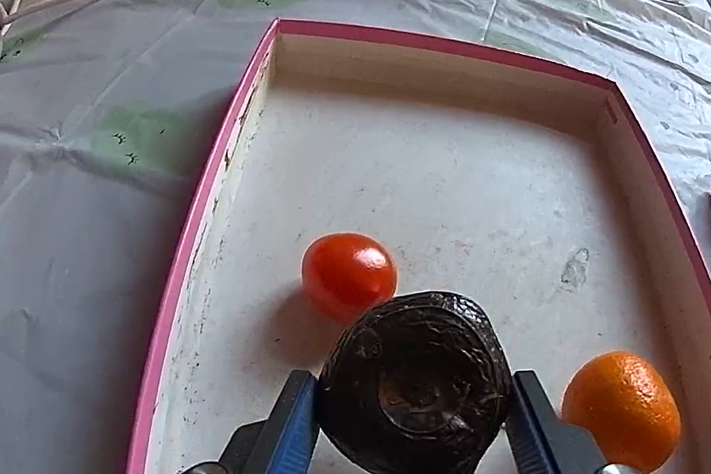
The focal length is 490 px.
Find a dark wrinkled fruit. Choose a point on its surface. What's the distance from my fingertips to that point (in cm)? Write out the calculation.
Where the fingertips would meet: at (410, 378), depth ≈ 13.1 cm
Dark wrinkled fruit: at (415, 383), depth ≈ 11.0 cm
Ahead = object depth − fingertip depth = 11.0 − 13.1 = -2.1 cm
Right of the fingertips ≈ 0.1 cm
Down from the fingertips ≈ -0.4 cm
Distance = √(ahead² + right² + down²) = √((-2.1)² + 0.1² + (-0.4)²) = 2.1 cm
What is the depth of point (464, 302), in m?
0.121
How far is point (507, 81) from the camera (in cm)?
24.3
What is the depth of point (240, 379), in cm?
14.2
